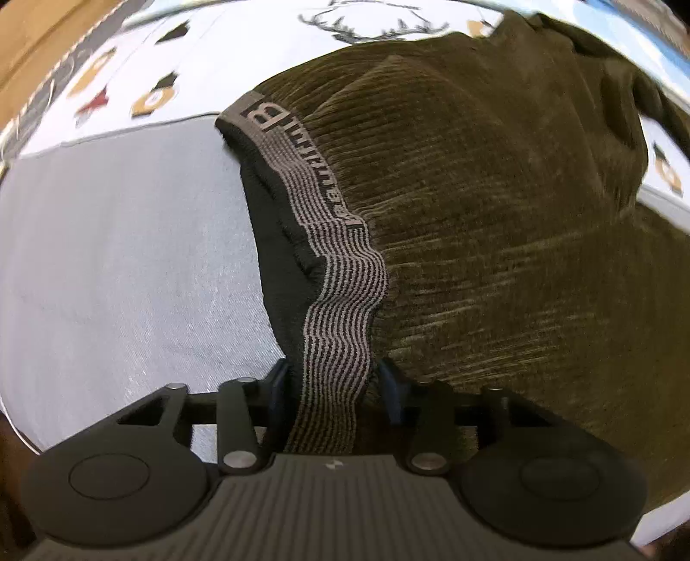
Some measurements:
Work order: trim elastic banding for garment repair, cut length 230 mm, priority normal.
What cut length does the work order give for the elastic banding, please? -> The work order gives a cut length of 230 mm.
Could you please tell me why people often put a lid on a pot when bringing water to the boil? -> A lid keeps heat and steam in, so the water boils sooner and less energy is used.
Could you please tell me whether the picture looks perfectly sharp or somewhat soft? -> The picture looks somewhat soft, with fine details slightly smeared.
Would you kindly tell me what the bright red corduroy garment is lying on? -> The corduroy garment is actually a dark olive-brown rather than bright red, and it is lying on a grey and white printed surface.
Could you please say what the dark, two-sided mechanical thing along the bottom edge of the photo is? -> It appears to be the gripper of the robot or hand-held device carrying the camera.
Estimate depth: the striped grey elastic waistband at <341, 281>. In centimetres, please. A rough figure will do. Don't use digits. -> fifteen centimetres
